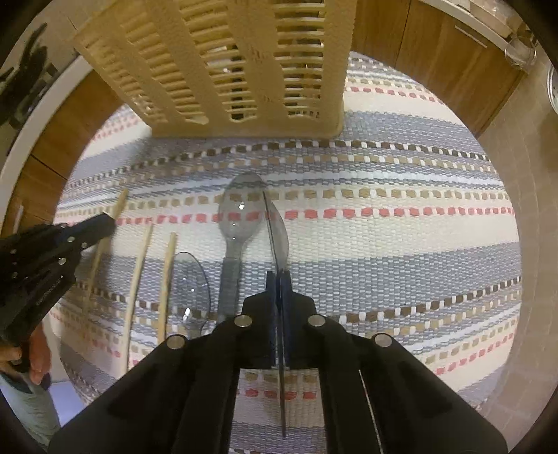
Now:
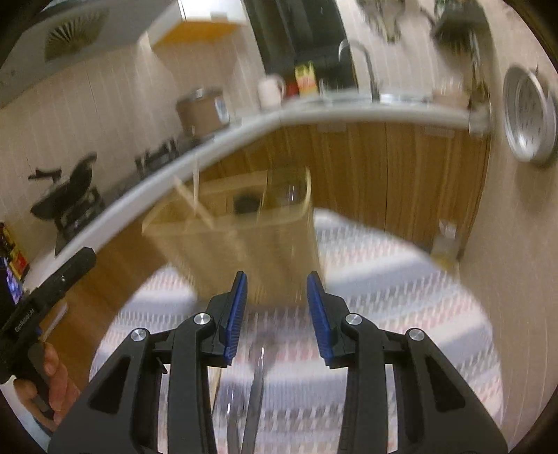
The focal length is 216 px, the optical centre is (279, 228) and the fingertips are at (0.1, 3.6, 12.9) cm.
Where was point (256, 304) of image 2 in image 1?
[236, 133]
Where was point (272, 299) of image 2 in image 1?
[263, 123]
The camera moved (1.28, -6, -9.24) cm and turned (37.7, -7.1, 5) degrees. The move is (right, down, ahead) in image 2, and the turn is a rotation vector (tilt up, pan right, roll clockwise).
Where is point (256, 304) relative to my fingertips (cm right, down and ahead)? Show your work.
In image 1: (236, 133)
Lens distortion: too large to triangulate
Depth ≈ 26.4 cm
Right of the camera ≈ -2.9 cm
Down from the camera ≈ 9.7 cm
Offset = (right, down, depth) − fingertips = (-2.9, 9.7, 26.4) − (0.1, 3.6, 12.9) = (-3.0, 6.1, 13.5) cm
Between the fingers? no
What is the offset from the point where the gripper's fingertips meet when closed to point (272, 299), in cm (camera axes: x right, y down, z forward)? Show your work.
In image 1: (263, 123)
Lens distortion: too large to triangulate
Depth ≈ 25.2 cm
Right of the camera ≈ -0.7 cm
Down from the camera ≈ 8.6 cm
Offset = (right, down, depth) − fingertips = (-0.7, 8.6, 25.2) − (0.1, 3.6, 12.9) = (-0.8, 5.0, 12.3) cm
Between the fingers? no
